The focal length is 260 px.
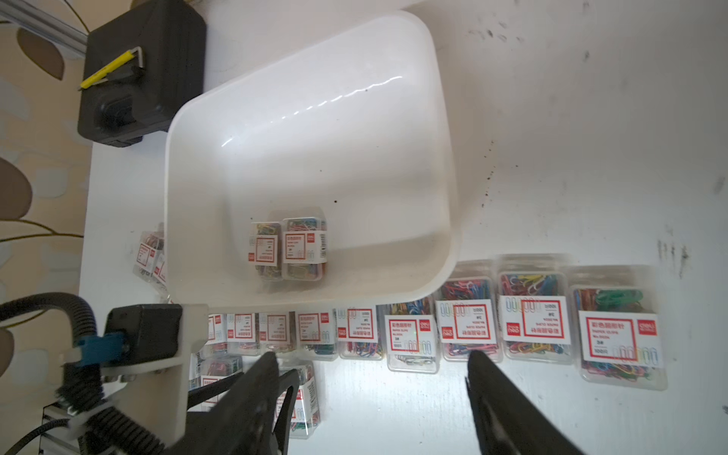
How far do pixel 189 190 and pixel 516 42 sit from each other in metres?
0.438

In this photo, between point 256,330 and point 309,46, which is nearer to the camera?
point 309,46

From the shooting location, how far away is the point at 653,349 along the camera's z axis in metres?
0.185

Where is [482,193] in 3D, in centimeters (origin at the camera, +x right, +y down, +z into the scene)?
(11.2, -2.7, 25.4)

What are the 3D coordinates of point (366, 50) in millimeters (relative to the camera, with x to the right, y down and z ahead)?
(-4, -173, 273)

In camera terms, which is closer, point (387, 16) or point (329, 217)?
point (387, 16)

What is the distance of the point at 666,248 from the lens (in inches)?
7.96

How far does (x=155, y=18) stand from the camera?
380 millimetres

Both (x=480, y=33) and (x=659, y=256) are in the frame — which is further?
(x=480, y=33)

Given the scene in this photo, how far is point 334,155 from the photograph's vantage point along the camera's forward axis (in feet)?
1.040

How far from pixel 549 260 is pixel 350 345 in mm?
208

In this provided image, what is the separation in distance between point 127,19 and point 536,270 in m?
0.668

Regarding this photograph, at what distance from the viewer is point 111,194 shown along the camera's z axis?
0.496 metres

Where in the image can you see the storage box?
(315,130)

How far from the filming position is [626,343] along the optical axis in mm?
190

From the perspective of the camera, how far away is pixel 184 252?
35.6 centimetres

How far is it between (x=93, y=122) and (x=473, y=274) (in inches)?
24.63

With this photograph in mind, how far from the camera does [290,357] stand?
12.00 inches
